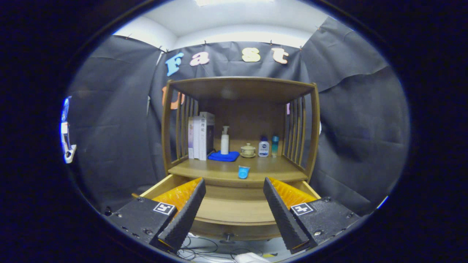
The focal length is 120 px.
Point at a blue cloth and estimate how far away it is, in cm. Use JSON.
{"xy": [229, 157], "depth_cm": 57.7}
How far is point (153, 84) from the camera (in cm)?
95.3
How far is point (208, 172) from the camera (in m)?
0.412
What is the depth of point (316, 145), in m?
0.321
